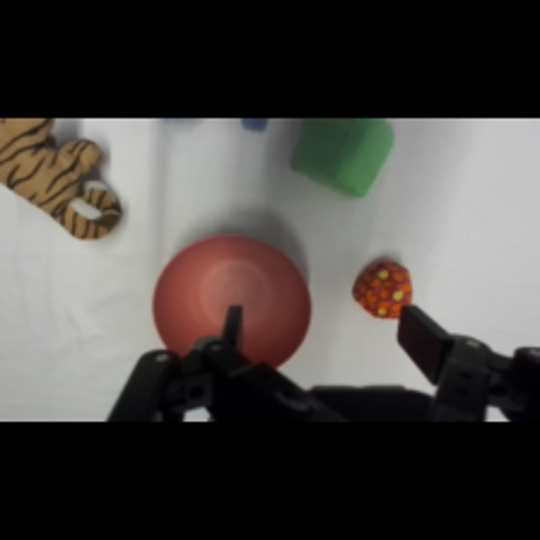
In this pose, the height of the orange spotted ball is 57 mm.
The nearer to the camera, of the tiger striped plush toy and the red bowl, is the tiger striped plush toy.
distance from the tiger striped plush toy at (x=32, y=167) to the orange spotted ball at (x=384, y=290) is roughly 373 mm
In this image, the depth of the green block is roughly 294 mm.
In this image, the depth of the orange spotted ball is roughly 329 mm.
